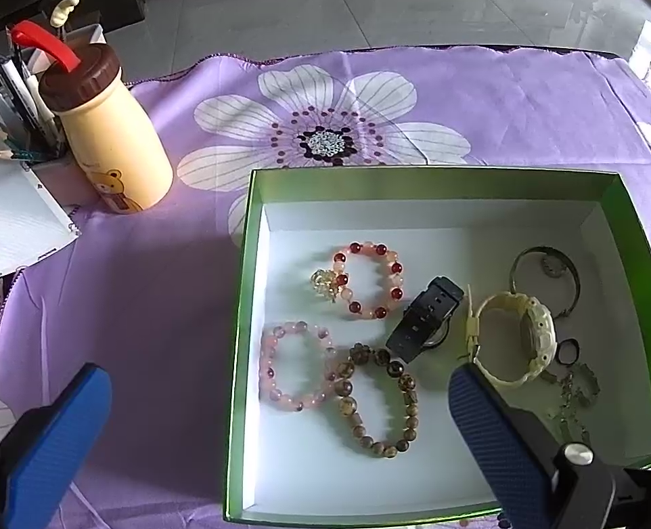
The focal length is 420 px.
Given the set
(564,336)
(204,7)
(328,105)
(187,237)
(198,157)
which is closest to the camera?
(564,336)

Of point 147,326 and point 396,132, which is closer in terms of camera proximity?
point 147,326

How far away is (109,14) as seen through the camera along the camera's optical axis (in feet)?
4.033

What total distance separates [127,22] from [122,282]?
1500 mm

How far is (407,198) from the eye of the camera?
28.4cm

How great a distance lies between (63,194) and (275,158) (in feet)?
0.646

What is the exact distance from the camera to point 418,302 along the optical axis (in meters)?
0.222

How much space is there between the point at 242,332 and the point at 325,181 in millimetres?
113

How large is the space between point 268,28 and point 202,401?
1315 millimetres

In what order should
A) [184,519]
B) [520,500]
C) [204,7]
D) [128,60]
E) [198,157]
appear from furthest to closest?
[204,7] → [128,60] → [198,157] → [184,519] → [520,500]

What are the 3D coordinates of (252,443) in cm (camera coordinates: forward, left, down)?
(23.5, 4.2, 11.0)

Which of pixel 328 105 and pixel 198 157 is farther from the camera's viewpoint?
pixel 328 105

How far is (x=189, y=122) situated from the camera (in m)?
0.385

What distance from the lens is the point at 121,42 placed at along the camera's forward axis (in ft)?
4.120

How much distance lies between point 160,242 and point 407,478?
0.255m

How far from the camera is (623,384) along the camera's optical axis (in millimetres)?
246

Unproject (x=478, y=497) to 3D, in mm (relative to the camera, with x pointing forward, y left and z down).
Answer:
(226, -103, 149)

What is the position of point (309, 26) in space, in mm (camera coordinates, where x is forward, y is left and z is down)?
(1232, 36, -795)

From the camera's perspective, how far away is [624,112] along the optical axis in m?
0.397

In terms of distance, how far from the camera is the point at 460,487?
9.03 inches

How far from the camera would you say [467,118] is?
0.382 m

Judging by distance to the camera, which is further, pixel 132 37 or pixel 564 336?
pixel 132 37

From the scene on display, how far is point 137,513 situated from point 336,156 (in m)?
0.323
